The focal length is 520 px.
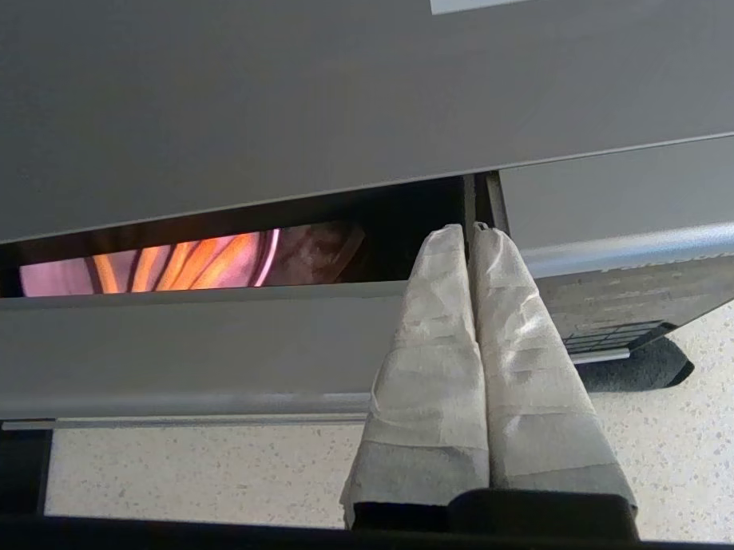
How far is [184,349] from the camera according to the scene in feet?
0.519

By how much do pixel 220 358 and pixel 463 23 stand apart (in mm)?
124

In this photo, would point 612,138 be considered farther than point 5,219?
No

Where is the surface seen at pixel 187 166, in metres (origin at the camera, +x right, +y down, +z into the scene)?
(-0.056, -0.034, 0.168)

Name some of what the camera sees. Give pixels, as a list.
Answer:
- button panel [620, 334]

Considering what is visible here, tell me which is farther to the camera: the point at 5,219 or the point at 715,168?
the point at 5,219

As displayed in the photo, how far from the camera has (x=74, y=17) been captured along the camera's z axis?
0.193m

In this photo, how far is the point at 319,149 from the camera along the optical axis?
0.523 ft

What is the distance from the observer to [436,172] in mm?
143

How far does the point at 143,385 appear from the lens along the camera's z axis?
159 millimetres

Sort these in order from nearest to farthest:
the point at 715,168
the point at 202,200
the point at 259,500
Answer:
the point at 715,168 → the point at 202,200 → the point at 259,500

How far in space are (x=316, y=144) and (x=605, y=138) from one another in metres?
0.084

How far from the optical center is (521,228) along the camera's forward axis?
0.432 ft

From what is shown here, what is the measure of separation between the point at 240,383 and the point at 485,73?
0.377ft

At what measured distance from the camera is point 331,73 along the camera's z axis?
167mm

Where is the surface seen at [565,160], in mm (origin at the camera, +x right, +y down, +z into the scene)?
(54, -31, 135)

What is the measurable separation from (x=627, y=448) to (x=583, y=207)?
30.6 cm

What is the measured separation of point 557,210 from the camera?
13.2 centimetres
